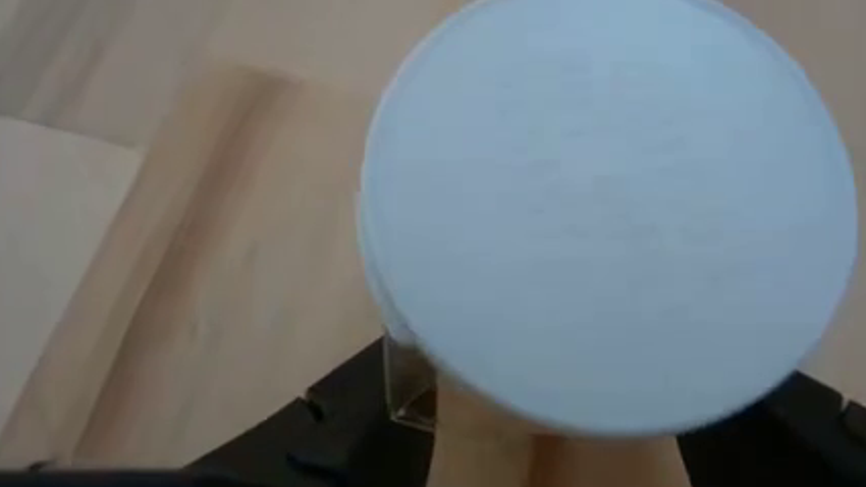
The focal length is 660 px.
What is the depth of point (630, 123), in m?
0.064
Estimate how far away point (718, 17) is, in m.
0.068
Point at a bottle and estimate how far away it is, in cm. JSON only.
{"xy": [608, 200], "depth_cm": 6.1}
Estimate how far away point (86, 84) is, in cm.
14.8
